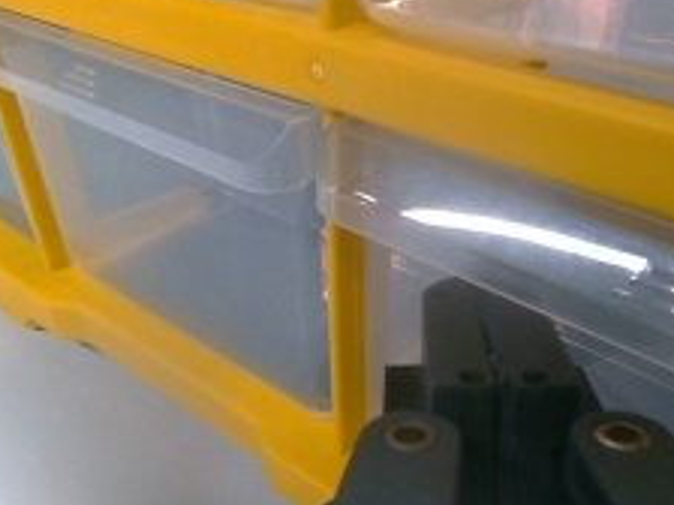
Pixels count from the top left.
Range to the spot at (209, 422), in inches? Maybe 7.0 inches.
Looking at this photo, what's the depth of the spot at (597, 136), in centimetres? The spot at (597, 136) sits about 7.6 centimetres away.
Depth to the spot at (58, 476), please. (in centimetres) 17.9 centimetres, roughly.
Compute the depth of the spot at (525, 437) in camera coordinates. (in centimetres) Its depth is about 7.5 centimetres.
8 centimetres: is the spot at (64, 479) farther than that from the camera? Yes
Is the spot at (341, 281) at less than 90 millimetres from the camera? No
